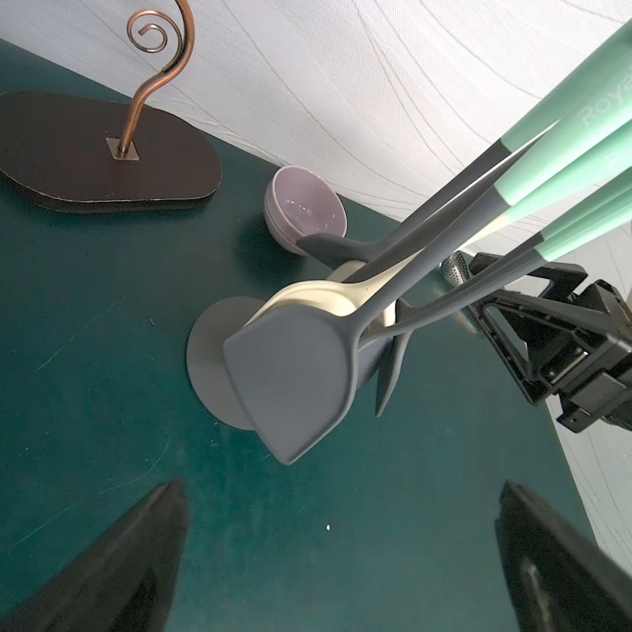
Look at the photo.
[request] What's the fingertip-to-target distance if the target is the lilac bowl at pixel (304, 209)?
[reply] approx 17.2in
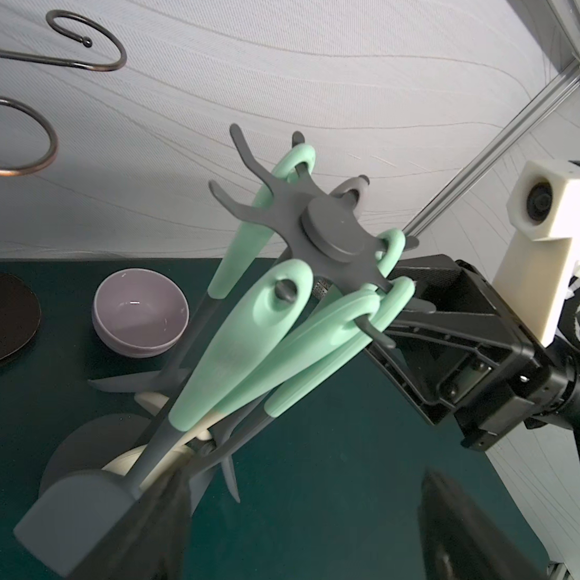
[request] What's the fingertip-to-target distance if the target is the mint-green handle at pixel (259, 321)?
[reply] approx 2.0in
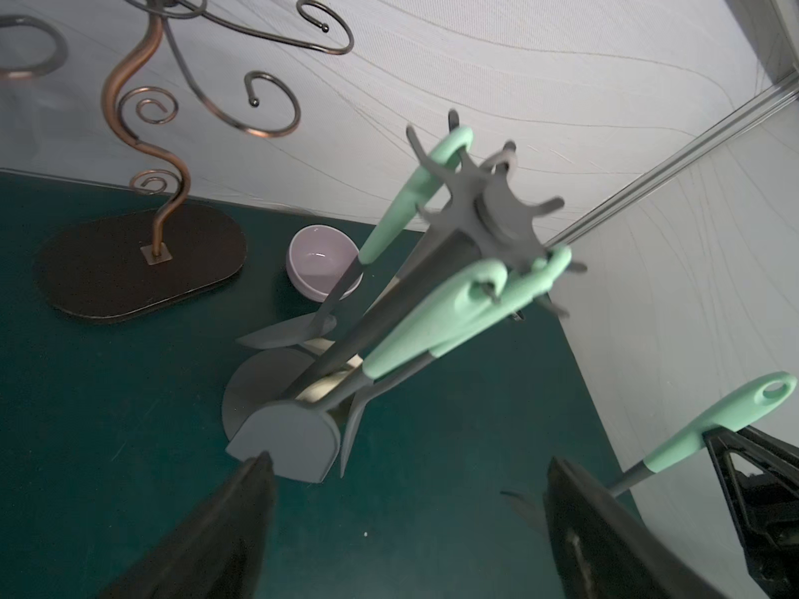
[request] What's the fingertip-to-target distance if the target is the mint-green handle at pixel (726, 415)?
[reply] approx 11.7in
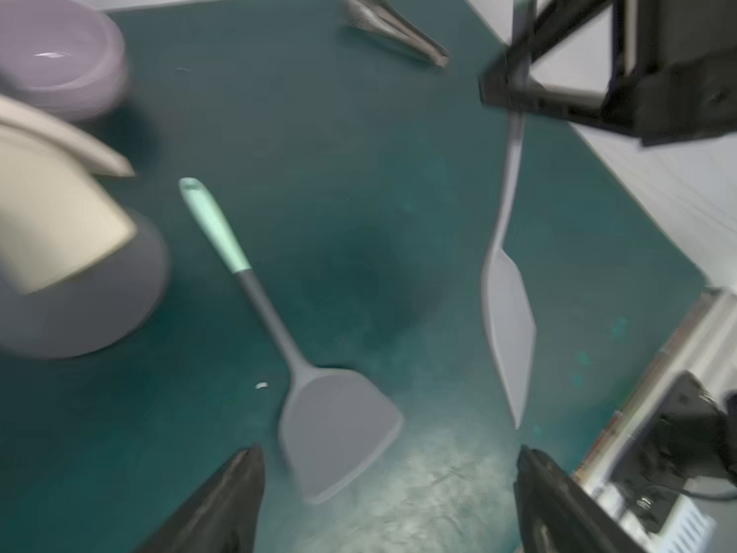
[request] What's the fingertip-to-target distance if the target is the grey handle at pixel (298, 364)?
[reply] approx 9.1in
